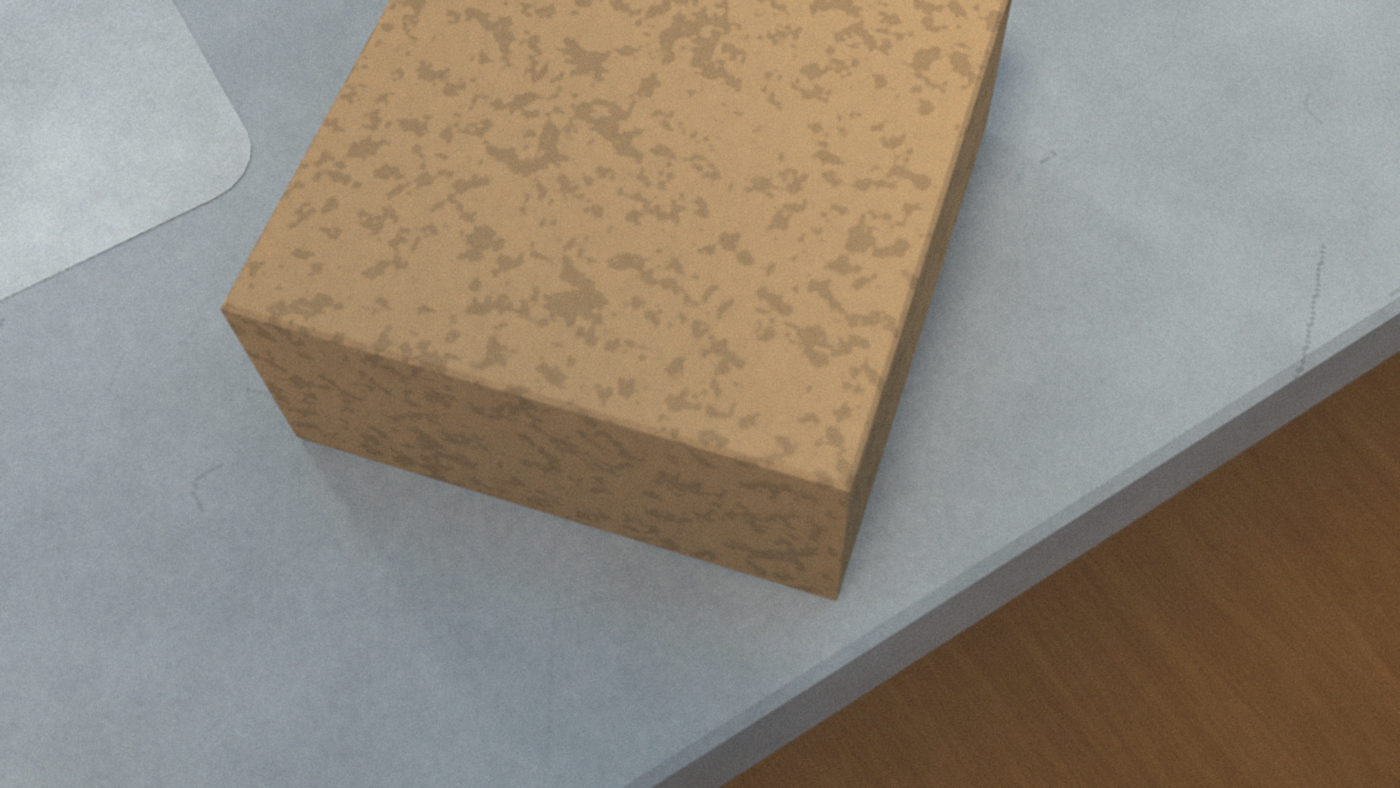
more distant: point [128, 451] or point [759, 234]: Point [128, 451].
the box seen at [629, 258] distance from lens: 23.1 centimetres.
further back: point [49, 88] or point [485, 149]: Point [49, 88].
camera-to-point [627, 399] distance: 22.0 centimetres.
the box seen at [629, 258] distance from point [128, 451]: 10.0 centimetres.
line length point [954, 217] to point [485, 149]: 8.5 centimetres.
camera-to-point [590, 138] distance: 24.1 centimetres.
